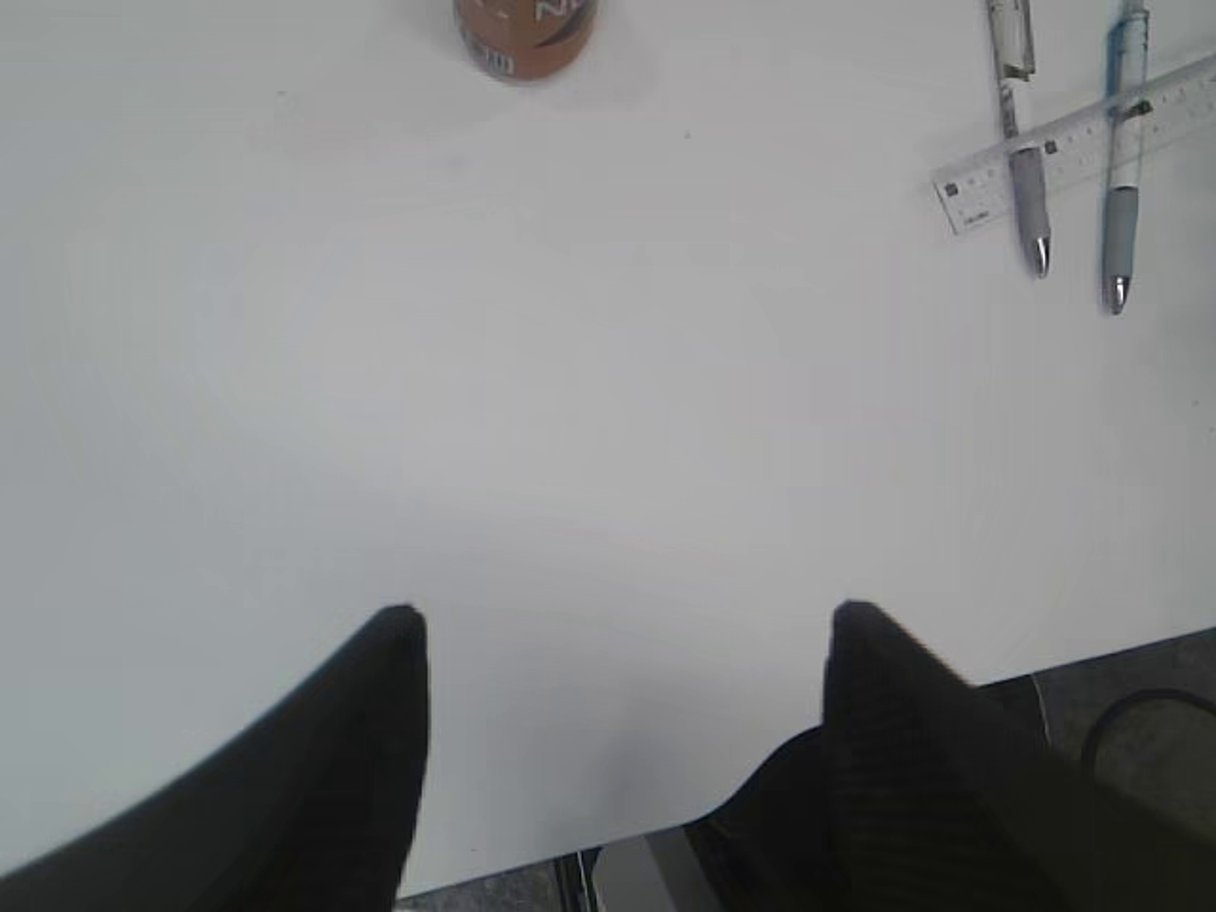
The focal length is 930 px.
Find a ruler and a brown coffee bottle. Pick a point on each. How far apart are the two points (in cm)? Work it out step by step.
Ruler: at (1175, 103), depth ≈ 42.5 cm
Brown coffee bottle: at (521, 38), depth ≈ 35.8 cm
Offset in the image plane ≈ 28.9 cm
Depth offset = 42.5 - 35.8 = 6.7 cm
Total distance = sqrt(offset in the image plane^2 + depth offset^2) = sqrt(28.9^2 + 6.7^2) = 29.7 cm
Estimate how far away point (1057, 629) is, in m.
0.405
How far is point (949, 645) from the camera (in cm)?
39.9
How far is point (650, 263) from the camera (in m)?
0.397
